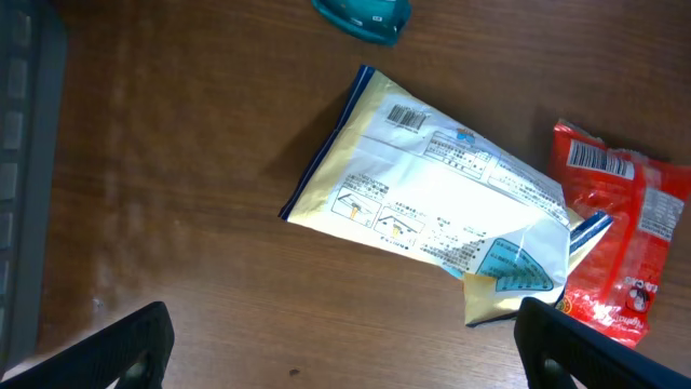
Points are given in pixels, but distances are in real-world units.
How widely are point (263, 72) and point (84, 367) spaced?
10.19 inches

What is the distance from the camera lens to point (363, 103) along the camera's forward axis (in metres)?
0.255

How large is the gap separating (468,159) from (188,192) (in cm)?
22.5

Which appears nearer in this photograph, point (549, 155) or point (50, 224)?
point (549, 155)

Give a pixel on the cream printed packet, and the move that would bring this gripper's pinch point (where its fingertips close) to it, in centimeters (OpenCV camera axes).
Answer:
(432, 193), offset (5.9, -3.5, 14.4)

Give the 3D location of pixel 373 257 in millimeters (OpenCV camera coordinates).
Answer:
(22, 52, 294)

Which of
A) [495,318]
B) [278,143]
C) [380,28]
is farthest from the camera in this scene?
[278,143]

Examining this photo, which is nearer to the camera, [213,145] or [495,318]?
[495,318]

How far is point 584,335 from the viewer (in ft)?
0.232

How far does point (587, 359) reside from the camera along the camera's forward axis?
6.8cm

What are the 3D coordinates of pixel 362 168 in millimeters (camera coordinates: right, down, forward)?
(11, -19, 243)

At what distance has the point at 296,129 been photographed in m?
0.289

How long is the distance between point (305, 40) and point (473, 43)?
0.444 feet

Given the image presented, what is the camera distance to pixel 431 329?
29.7 centimetres

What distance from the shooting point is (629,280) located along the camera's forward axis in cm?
24.6

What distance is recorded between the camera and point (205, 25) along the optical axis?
286mm

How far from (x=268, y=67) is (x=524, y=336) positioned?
26.5cm

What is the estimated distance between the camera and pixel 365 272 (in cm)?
29.6
